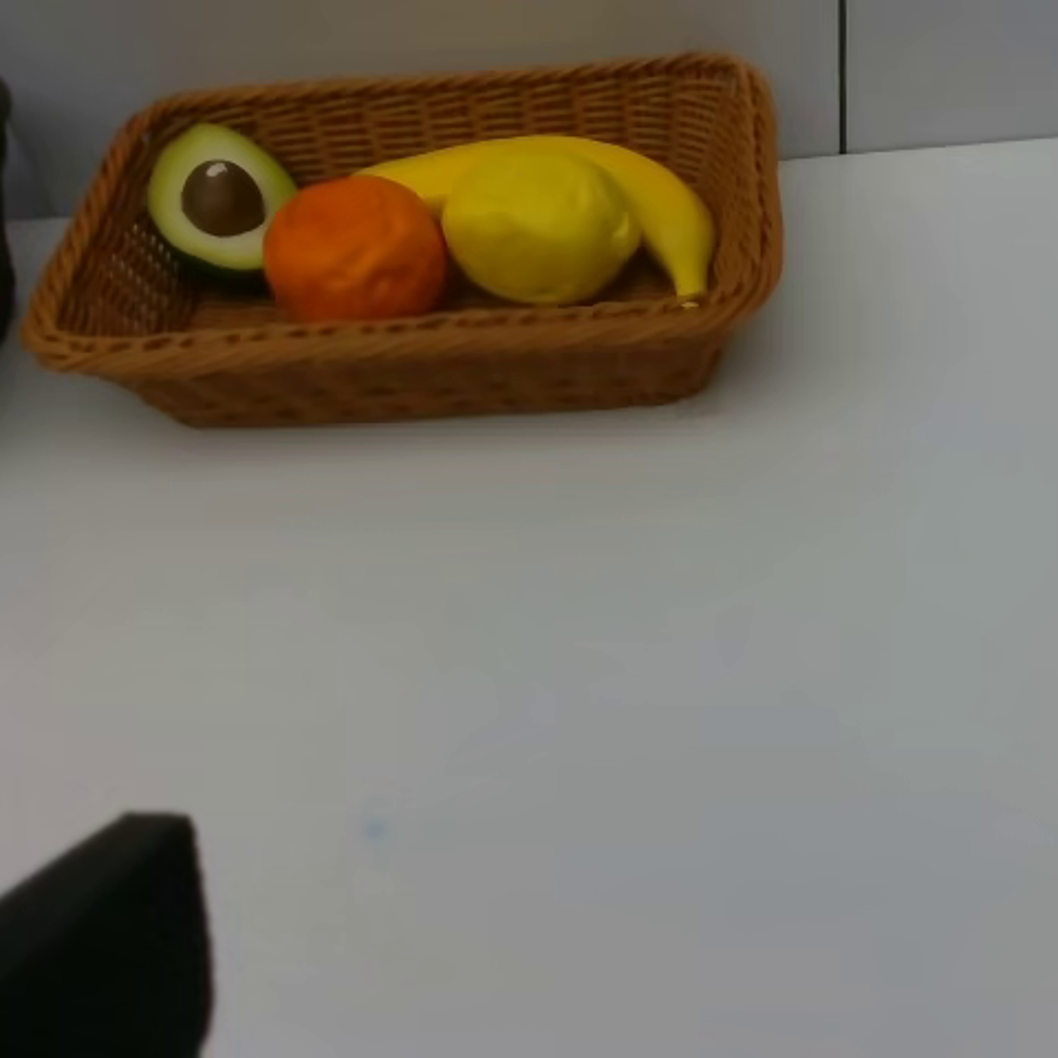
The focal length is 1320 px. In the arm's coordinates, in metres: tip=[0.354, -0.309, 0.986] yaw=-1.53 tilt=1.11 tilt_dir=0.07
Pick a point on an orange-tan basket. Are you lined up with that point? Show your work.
Orange-tan basket: pixel (437, 378)
Spot straight below the gripper: below the picture
Gap right in the picture ≈ -0.121 m
Gap up in the picture ≈ 0.338 m
Picture right, in the arm's axes = (cos(yaw), sin(yaw)) = (cos(-1.53), sin(-1.53)) = (0.041, -0.999)
Picture up, in the arm's axes = (-sin(yaw), cos(yaw)) = (0.999, 0.041)
Move = gap right × picture right + gap up × picture up = -0.121 × (0.041, -0.999) + 0.338 × (0.999, 0.041) = (0.333, 0.135) m
New position = tip + move = (0.354, -0.309) + (0.333, 0.135) = (0.687, -0.174) m
Length of the move = √(0.333² + 0.135²) = 0.359 m
Lined up (within 0.02 m)? 0.359 ≥ 0.02, so no
